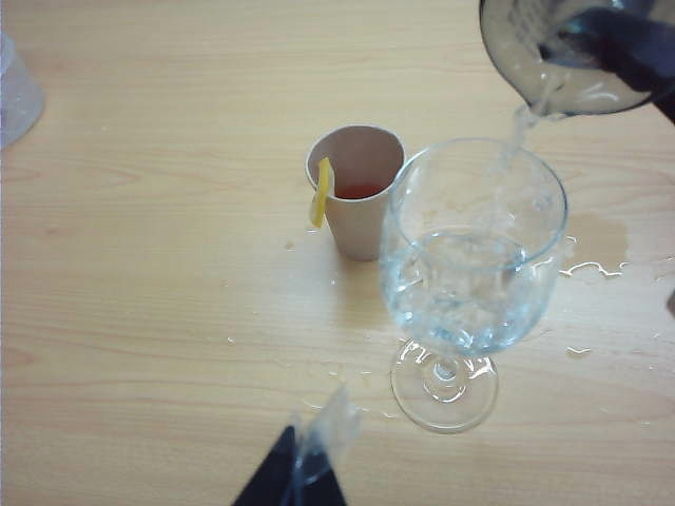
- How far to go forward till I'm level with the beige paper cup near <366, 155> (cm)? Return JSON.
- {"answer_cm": 30.5}
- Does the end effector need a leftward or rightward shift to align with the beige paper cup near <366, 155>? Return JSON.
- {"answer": "right"}
